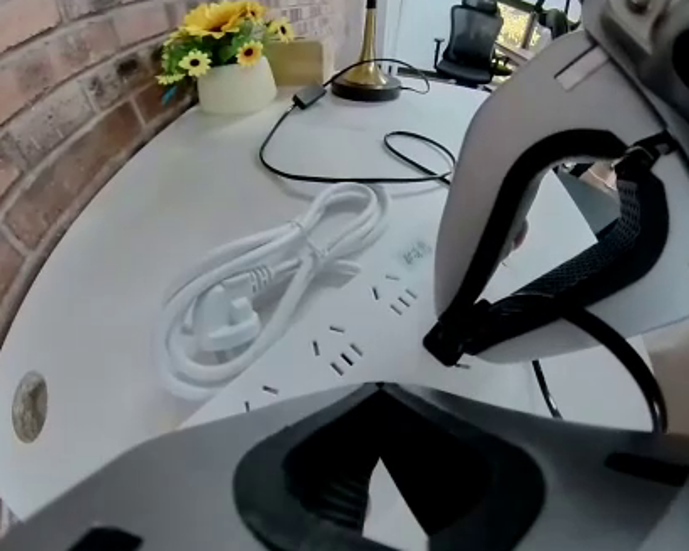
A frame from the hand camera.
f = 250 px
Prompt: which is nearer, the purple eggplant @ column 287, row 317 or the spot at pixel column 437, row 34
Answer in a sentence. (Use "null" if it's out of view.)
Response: null

Prompt: Where in the image can you see the long white plastic power strip? (Use "null" if it's out of view.)
Response: column 356, row 315

